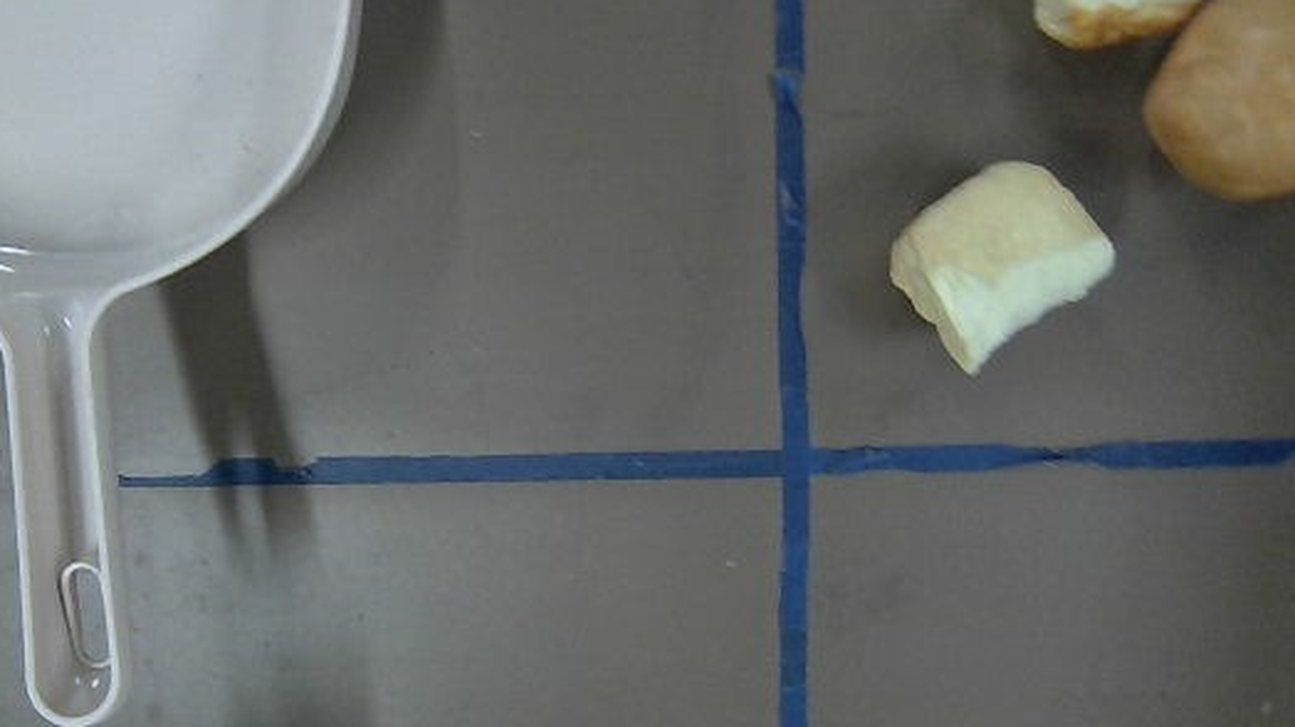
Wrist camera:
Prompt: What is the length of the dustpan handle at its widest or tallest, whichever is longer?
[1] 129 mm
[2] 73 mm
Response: [1] 129 mm

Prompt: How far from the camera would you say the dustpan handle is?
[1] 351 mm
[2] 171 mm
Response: [1] 351 mm

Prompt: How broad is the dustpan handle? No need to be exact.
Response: 29 mm.

